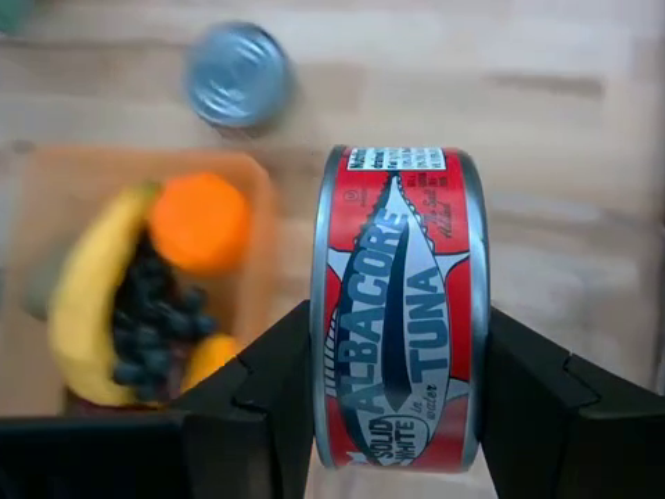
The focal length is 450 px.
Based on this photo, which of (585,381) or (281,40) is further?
(281,40)

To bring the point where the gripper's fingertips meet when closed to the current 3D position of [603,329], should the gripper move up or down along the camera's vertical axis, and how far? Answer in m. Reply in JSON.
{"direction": "down", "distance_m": 0.037}

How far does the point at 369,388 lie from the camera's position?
87 millimetres

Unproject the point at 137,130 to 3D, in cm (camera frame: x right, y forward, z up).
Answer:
(-16.9, 40.0, 10.3)

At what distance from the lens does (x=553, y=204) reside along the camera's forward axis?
320 mm

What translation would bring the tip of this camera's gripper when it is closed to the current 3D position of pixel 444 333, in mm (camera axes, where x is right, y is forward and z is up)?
(5, -25, 3)

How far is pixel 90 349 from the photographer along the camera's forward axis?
0.300m

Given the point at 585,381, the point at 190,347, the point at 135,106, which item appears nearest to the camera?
the point at 585,381

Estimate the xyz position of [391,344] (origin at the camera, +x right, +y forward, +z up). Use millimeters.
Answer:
(11, 84, -18)

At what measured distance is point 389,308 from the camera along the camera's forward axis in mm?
84

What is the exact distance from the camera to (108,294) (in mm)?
314

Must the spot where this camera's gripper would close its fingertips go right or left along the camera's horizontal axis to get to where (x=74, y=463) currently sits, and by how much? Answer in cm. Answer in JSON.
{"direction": "left", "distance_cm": 3.7}

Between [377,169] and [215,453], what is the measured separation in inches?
2.73

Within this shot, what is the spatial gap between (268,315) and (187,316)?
6.4 centimetres

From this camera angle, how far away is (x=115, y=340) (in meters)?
0.309

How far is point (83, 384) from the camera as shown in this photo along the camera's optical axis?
303 mm

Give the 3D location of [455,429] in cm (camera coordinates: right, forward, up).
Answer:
(2.5, 8.8, -3.6)

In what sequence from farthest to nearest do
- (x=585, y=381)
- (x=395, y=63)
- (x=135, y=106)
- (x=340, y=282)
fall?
(x=135, y=106)
(x=395, y=63)
(x=340, y=282)
(x=585, y=381)

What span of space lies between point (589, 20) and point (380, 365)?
0.358m

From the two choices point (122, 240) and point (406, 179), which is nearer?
point (406, 179)

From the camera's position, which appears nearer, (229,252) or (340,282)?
(340,282)

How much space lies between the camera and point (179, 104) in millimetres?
394

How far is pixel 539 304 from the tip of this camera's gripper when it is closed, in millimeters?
247

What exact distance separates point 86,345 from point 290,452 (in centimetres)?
27.8

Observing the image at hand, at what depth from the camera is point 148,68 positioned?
403 millimetres

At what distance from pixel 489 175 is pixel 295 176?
0.495 feet

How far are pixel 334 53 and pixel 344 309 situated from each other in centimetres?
32.9
